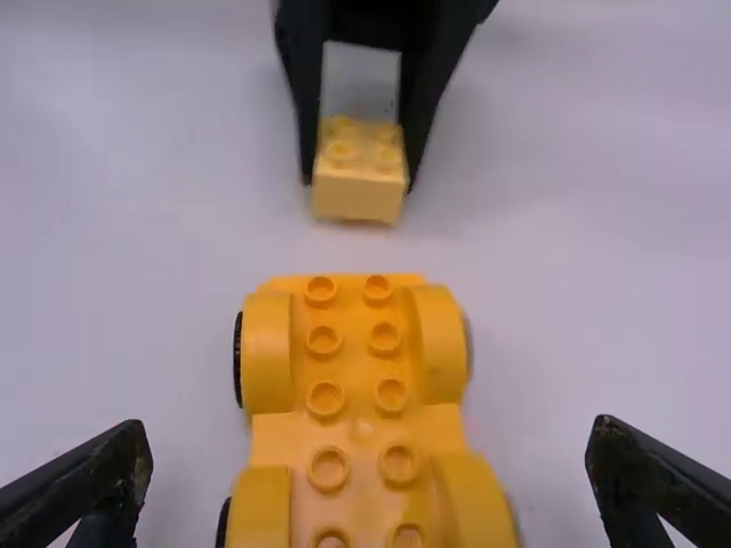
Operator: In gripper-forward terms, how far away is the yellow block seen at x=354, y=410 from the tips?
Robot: 1.5cm
